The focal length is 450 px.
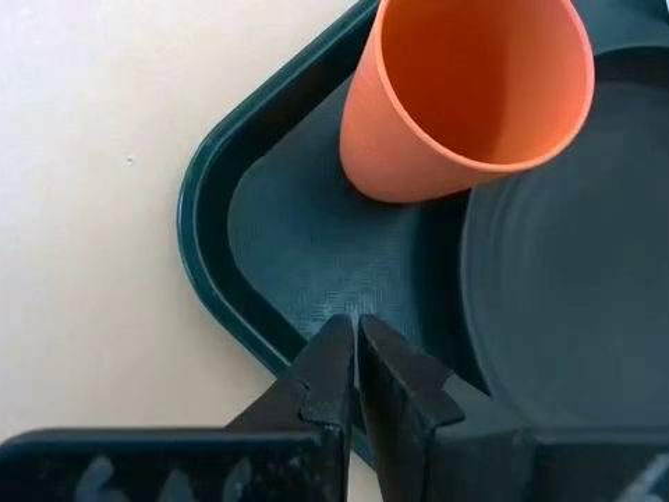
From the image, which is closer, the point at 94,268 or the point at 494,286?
the point at 94,268

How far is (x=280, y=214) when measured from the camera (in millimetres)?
241

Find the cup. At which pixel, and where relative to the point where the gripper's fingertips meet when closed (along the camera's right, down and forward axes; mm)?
(464,96), offset (51, -87, 88)

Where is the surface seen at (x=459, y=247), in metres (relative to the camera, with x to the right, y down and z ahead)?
(0.067, -0.002, 0.248)

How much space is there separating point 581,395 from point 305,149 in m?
0.208

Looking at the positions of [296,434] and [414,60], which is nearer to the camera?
[296,434]

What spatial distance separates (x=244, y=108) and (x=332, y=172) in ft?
0.192

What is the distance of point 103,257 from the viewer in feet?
0.719

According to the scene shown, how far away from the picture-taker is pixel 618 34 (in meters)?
0.305

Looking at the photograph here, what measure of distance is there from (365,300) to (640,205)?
18.8 cm

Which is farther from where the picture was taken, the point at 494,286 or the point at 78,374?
the point at 494,286

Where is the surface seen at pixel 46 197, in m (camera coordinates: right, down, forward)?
(-0.143, -0.027, 0.217)

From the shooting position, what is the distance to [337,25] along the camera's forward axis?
24.4 centimetres

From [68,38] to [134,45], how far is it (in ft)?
0.108

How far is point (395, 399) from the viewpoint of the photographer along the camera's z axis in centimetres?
7.3

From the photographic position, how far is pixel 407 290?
0.250 m

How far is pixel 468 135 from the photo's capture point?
20.1 centimetres

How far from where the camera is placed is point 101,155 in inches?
8.87
